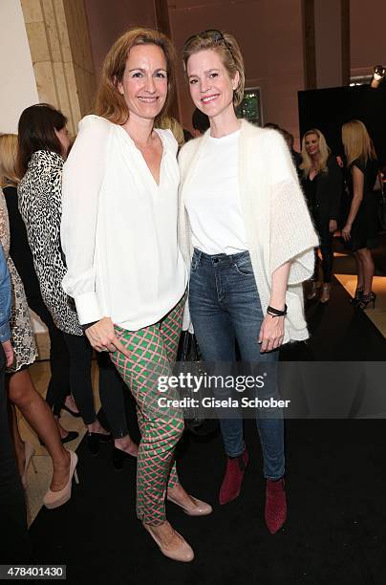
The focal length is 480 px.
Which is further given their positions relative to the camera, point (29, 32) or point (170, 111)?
point (29, 32)

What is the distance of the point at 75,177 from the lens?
4.71 feet

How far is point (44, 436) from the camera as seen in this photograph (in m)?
2.13

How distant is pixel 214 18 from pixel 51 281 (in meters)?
11.0

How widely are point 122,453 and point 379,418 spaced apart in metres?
1.38

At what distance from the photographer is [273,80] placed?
36.4 ft

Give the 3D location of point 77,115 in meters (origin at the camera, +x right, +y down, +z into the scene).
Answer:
(-0.89, -1.37, 3.72)

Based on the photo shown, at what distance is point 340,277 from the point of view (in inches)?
228

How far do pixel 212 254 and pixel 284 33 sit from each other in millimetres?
10964

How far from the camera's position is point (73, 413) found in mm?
2986

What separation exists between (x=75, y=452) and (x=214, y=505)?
2.92ft

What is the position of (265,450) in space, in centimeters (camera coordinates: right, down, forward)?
(28, 62, 191)

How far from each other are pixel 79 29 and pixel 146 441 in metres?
3.53

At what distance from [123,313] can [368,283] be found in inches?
139

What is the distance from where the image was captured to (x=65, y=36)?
12.0 feet

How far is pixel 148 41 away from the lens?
1.55 meters

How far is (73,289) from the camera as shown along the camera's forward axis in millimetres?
1518

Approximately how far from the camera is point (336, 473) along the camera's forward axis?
87.4 inches

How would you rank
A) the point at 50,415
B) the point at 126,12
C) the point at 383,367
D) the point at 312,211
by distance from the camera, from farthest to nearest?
the point at 126,12, the point at 312,211, the point at 383,367, the point at 50,415

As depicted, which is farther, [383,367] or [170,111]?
[383,367]

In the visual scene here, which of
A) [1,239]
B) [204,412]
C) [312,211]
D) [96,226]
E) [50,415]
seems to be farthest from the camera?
[312,211]

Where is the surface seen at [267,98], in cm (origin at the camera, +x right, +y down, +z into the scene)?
(171, -448, 1119)

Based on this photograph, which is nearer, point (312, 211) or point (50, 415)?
point (50, 415)
